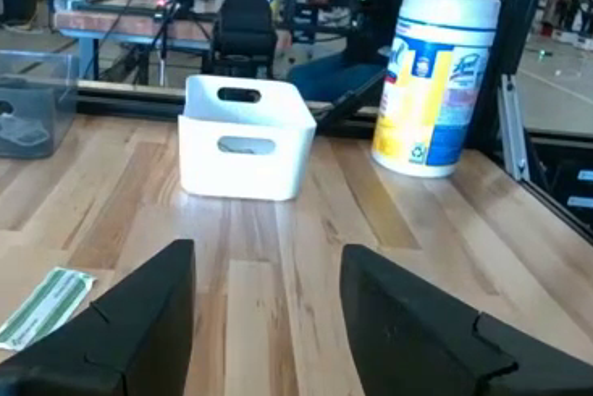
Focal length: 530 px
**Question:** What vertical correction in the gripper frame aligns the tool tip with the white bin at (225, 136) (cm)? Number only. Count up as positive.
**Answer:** -8.1

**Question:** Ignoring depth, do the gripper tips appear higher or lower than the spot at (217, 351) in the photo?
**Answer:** higher

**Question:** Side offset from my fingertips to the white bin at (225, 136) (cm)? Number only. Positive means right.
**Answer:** -1.8

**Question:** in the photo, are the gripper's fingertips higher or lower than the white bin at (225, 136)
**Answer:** lower

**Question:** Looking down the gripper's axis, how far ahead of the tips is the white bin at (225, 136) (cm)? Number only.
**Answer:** 40.3

